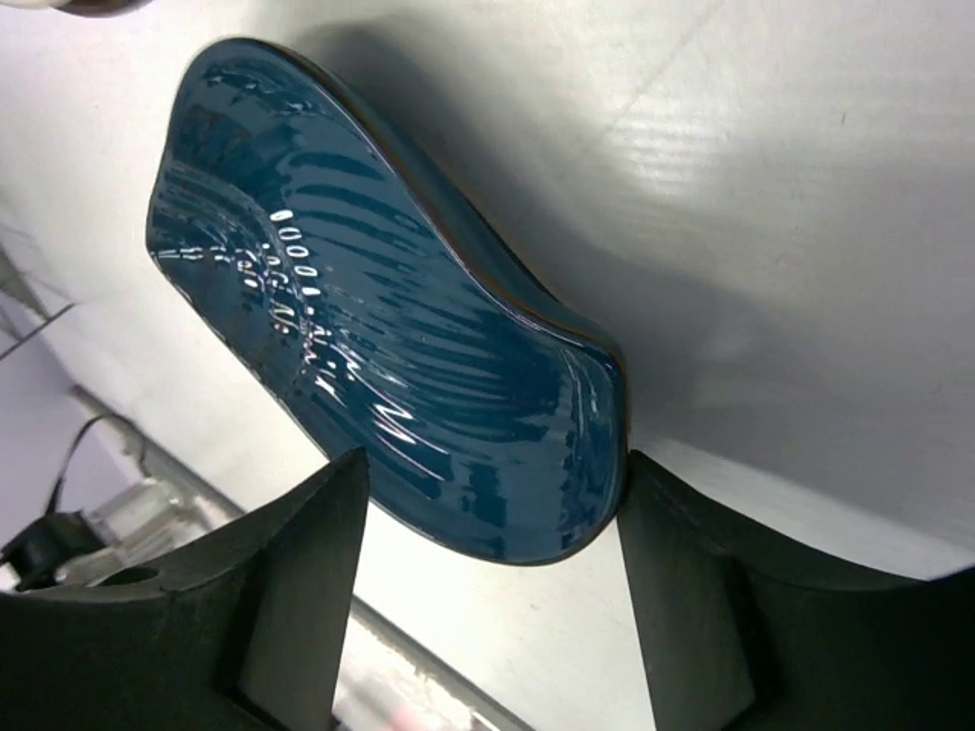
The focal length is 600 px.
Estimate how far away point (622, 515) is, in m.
0.14
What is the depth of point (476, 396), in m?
0.15
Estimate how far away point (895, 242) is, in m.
0.10
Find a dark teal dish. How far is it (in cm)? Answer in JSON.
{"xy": [329, 255], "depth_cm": 15.8}
